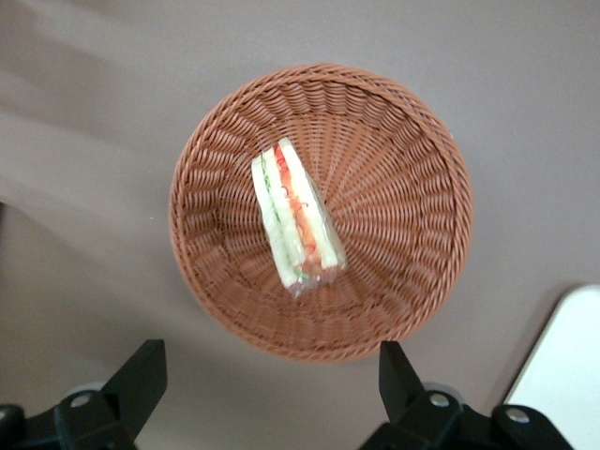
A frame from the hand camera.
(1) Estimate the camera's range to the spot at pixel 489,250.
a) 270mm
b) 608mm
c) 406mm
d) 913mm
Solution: c) 406mm
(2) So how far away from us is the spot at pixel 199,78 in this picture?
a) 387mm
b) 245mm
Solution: a) 387mm
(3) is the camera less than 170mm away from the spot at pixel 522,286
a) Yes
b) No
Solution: b) No
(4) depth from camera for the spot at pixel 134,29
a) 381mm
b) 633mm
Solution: a) 381mm
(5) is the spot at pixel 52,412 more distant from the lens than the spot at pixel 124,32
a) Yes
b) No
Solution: b) No
